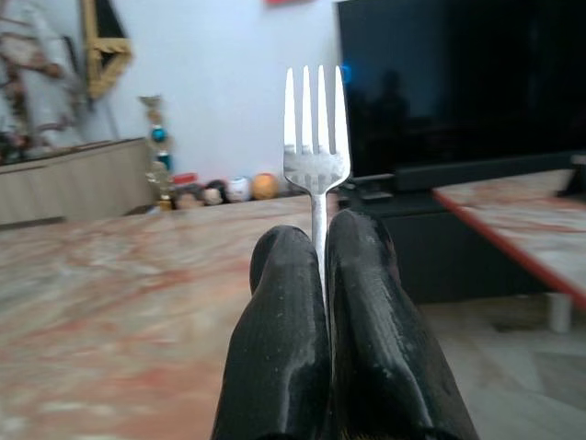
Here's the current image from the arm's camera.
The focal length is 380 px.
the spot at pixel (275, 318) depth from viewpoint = 6.4 cm
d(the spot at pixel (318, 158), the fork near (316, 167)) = 0.4 cm
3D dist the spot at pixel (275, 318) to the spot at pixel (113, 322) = 43.7 cm
